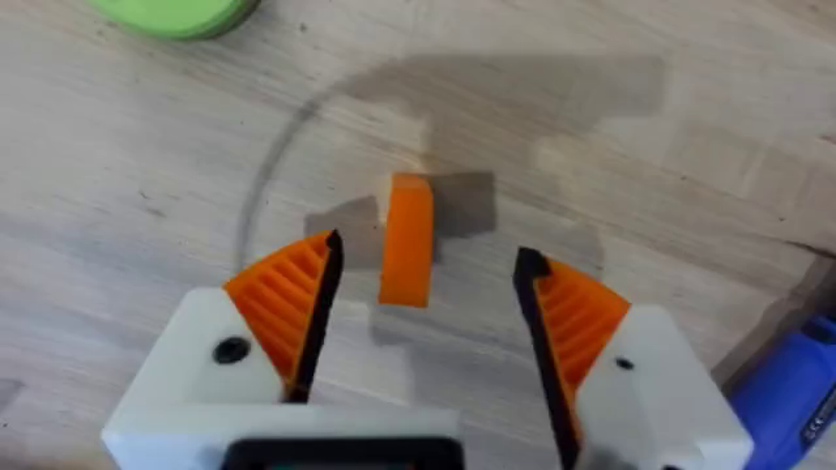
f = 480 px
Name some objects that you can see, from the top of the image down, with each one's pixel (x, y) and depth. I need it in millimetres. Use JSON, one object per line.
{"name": "orange rectangular block", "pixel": [408, 251], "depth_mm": 193}
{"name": "blue plastic tool", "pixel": [787, 402], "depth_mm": 269}

